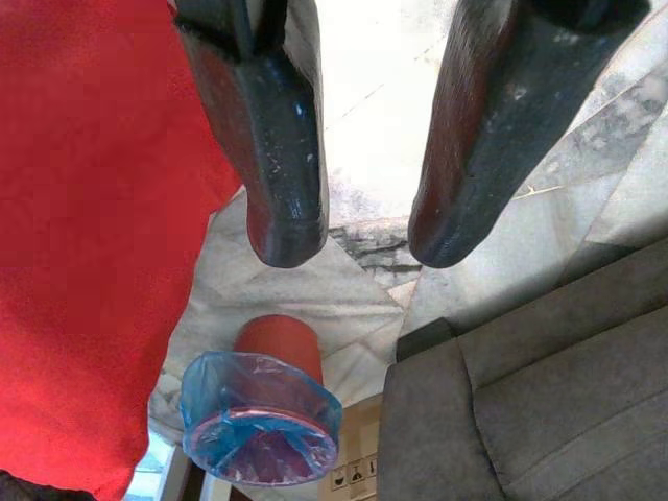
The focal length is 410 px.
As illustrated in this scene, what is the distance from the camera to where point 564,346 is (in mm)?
668

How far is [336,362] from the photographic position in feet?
3.259

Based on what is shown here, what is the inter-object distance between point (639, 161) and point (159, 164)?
29.49 inches

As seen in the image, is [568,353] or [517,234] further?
[517,234]

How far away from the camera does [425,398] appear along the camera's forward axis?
76.4cm

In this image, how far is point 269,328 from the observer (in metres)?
0.862

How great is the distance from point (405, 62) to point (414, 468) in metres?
0.646

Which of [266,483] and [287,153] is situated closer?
[287,153]

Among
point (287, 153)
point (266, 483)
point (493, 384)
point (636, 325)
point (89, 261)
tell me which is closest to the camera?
point (287, 153)

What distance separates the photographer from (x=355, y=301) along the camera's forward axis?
2.881 feet

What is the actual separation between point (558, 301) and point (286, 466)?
0.616 m

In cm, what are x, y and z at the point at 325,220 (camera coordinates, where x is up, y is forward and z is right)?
(0.7, 8.8, -0.2)

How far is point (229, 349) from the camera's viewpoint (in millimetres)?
969

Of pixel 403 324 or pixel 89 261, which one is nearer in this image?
pixel 89 261

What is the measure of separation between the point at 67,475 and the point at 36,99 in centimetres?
29.5

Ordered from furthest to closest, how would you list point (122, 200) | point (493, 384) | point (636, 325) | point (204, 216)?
point (493, 384), point (636, 325), point (204, 216), point (122, 200)

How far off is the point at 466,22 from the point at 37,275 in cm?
32.4

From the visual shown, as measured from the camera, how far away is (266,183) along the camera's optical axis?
6.6cm

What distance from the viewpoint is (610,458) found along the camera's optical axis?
51.5 cm

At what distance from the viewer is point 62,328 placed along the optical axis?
0.290 meters

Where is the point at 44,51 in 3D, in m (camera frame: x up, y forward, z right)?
(0.181, 0.360, -0.258)

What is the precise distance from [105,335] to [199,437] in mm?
482

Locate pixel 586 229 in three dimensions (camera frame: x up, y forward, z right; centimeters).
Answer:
(5.0, 77.2, 47.3)
